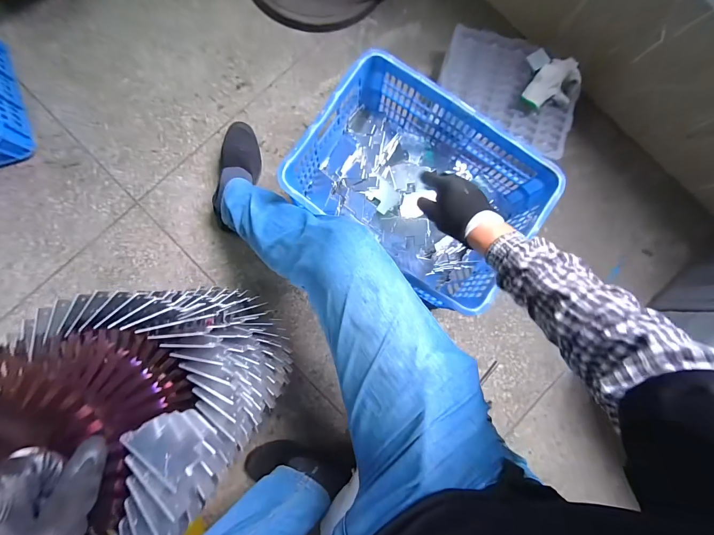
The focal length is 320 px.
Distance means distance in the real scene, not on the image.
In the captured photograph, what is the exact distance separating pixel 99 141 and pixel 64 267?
31.6 cm

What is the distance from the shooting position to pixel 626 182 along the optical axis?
838mm

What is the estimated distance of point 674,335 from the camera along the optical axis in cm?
30.3

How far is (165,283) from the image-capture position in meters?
0.793

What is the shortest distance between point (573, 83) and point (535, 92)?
0.317ft

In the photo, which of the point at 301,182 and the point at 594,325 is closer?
the point at 594,325

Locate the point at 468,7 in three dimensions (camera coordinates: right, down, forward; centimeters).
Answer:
(29.3, -68.0, 83.6)

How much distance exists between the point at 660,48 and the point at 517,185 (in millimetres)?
383

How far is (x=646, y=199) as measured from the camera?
0.844m

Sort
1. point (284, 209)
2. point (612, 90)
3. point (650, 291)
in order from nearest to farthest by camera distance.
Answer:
point (284, 209) → point (612, 90) → point (650, 291)

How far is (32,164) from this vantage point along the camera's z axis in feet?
2.498

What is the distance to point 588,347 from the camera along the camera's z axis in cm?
34.4

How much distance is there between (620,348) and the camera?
320 millimetres

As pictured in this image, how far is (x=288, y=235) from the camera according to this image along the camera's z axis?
0.537 meters

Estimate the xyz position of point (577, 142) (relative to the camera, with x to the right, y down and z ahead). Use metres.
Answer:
(0.577, -0.327, 0.835)

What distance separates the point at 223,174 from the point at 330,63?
0.411m

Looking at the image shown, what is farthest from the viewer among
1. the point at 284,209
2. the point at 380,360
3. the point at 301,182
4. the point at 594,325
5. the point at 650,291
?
the point at 650,291

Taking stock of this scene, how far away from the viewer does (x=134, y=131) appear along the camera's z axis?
796 mm

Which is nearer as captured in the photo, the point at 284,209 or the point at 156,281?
the point at 284,209

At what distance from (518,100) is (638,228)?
0.483m

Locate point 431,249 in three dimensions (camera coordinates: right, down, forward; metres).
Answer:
(0.172, -0.041, 0.736)

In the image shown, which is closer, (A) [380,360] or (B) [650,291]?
(A) [380,360]

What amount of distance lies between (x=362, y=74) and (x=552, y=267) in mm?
507
